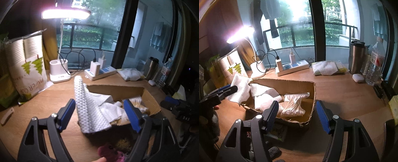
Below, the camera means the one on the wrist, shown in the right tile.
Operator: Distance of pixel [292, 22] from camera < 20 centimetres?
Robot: Nope.
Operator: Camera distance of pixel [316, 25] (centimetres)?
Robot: 36.6
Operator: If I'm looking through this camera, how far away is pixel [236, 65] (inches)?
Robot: 12.8
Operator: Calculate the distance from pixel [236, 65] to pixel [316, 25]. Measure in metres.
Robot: 0.529
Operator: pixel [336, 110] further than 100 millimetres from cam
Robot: Yep.
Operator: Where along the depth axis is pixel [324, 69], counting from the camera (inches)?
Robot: 13.7
